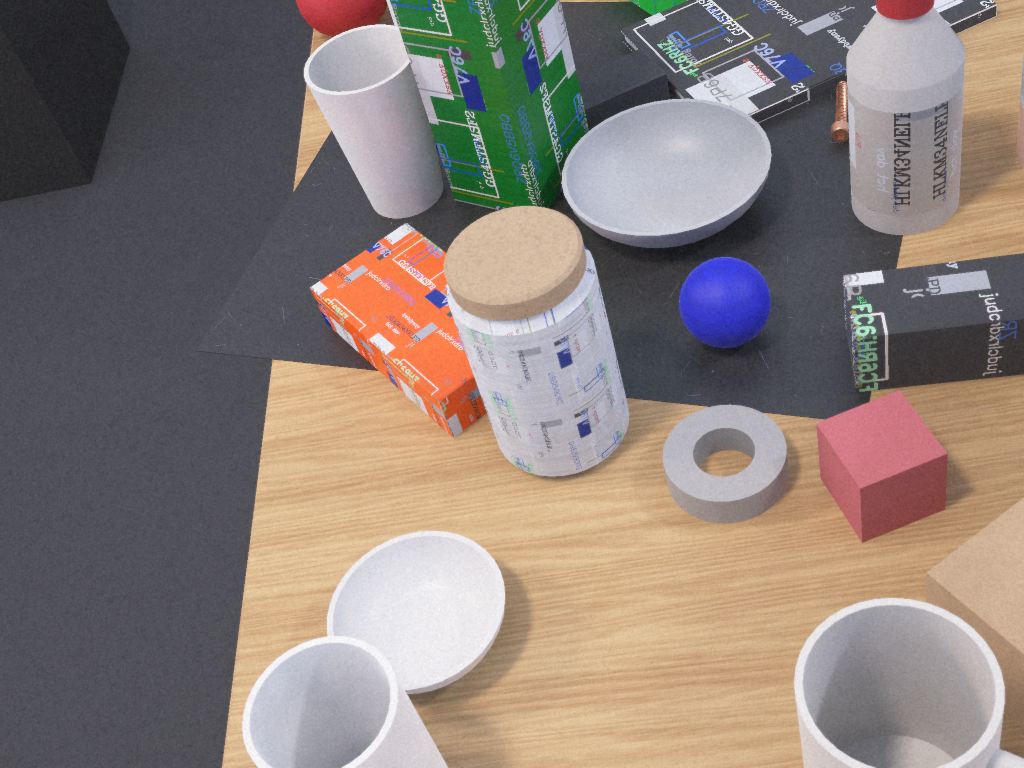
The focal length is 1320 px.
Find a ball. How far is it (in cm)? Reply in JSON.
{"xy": [725, 302], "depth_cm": 71.6}
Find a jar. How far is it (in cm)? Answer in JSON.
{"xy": [537, 339], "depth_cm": 63.2}
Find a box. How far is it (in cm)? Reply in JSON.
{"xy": [405, 324], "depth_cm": 77.4}
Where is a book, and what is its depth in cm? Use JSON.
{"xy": [767, 47], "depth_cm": 91.6}
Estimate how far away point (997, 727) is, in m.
0.459
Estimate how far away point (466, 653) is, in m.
0.650
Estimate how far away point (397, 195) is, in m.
0.877
